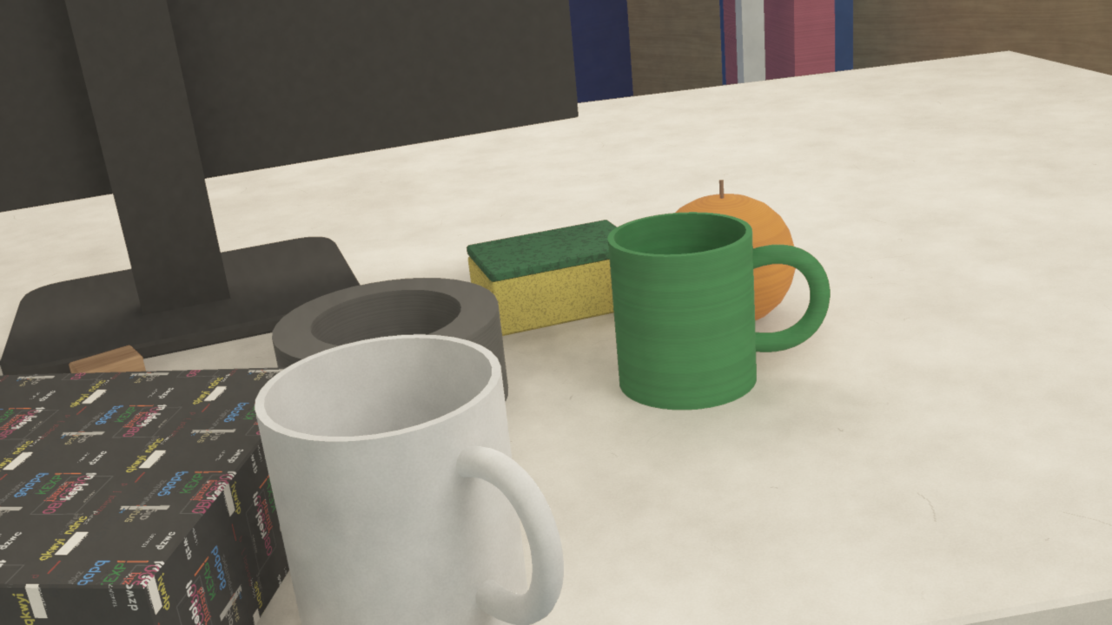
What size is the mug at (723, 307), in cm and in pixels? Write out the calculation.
True size ≈ 10.4 cm
Edge pixels: (614, 316), (828, 299)
Size in the image = √((828 - 614)² + (316 - 299)²) = 215 px
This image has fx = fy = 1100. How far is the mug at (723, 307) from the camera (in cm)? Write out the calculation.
Distance = focal length · true size / size in the image = 1100 · 10.4 / 215 = 53.2 cm
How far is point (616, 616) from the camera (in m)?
0.389
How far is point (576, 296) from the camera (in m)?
0.646
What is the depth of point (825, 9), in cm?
260.5
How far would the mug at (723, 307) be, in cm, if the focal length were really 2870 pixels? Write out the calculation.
Distance = focal length · true size / size in the image = 2870 · 10.4 / 215 = 138.8 cm
